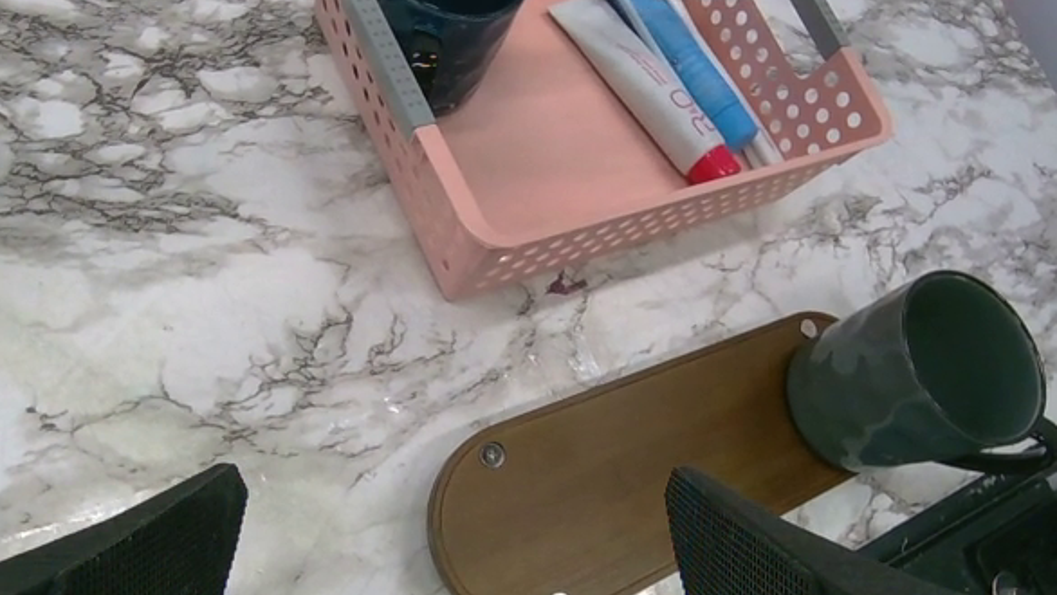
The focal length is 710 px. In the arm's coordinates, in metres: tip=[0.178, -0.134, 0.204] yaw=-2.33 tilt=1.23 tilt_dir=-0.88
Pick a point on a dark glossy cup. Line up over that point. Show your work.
Dark glossy cup: pixel (462, 18)
Spot straight below the gripper: (336, 565)
Error right in the image ≈ 0.029 m
Error up in the image ≈ 0.241 m
Image right, in the arm's axes = (cos(yaw), sin(yaw)) = (cos(-2.33), sin(-2.33)) = (-0.688, -0.725)
Image up, in the arm's axes = (-sin(yaw), cos(yaw)) = (0.725, -0.688)
Move = error right × image right + error up × image up = 0.029 × (-0.688, -0.725) + 0.241 × (0.725, -0.688) = (0.155, -0.187) m
Target = tip + move = (0.178, -0.134) + (0.155, -0.187) = (0.333, -0.321) m
Length of the move = √(0.155² + (-0.187)²) = 0.243 m
Lined up already (within 0.02 m)? 0.243 ≥ 0.02, so no
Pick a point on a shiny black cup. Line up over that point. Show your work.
Shiny black cup: pixel (971, 397)
Spot straight below the gripper: (336, 565)
Error right in the image ≈ 0.319 m
Error up in the image ≈ 0.090 m
Image right, in the arm's axes = (cos(yaw), sin(yaw)) = (cos(-2.33), sin(-2.33)) = (-0.688, -0.725)
Image up, in the arm's axes = (-sin(yaw), cos(yaw)) = (0.725, -0.688)
Move = error right × image right + error up × image up = 0.319 × (-0.688, -0.725) + 0.090 × (0.725, -0.688) = (-0.154, -0.293) m
Target = tip + move = (0.178, -0.134) + (-0.154, -0.293) = (0.024, -0.427) m
Length of the move = √((-0.154)² + (-0.293)²) = 0.331 m
Lined up already (within 0.02 m)? 0.331 ≥ 0.02, so no
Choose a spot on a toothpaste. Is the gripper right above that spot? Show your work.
Toothpaste: pixel (637, 76)
Spot straight below the gripper: (336, 565)
Error right in the image ≈ 0.161 m
Error up in the image ≈ 0.302 m
Image right, in the arm's axes = (cos(yaw), sin(yaw)) = (cos(-2.33), sin(-2.33)) = (-0.688, -0.725)
Image up, in the arm's axes = (-sin(yaw), cos(yaw)) = (0.725, -0.688)
Move = error right × image right + error up × image up = 0.161 × (-0.688, -0.725) + 0.302 × (0.725, -0.688) = (0.108, -0.325) m
Target = tip + move = (0.178, -0.134) + (0.108, -0.325) = (0.286, -0.459) m
Length of the move = √(0.108² + (-0.325)²) = 0.342 m
Lined up (within 0.02 m)? 0.342 ≥ 0.02, so no
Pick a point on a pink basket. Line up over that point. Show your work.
Pink basket: pixel (542, 177)
Spot straight below the gripper: (336, 565)
Error right in the image ≈ 0.105 m
Error up in the image ≈ 0.229 m
Image right, in the arm's axes = (cos(yaw), sin(yaw)) = (cos(-2.33), sin(-2.33)) = (-0.688, -0.725)
Image up, in the arm's axes = (-sin(yaw), cos(yaw)) = (0.725, -0.688)
Move = error right × image right + error up × image up = 0.105 × (-0.688, -0.725) + 0.229 × (0.725, -0.688) = (0.094, -0.234) m
Target = tip + move = (0.178, -0.134) + (0.094, -0.234) = (0.272, -0.368) m
Length of the move = √(0.094² + (-0.234)²) = 0.252 m
Lined up already (within 0.02 m)? 0.252 ≥ 0.02, so no
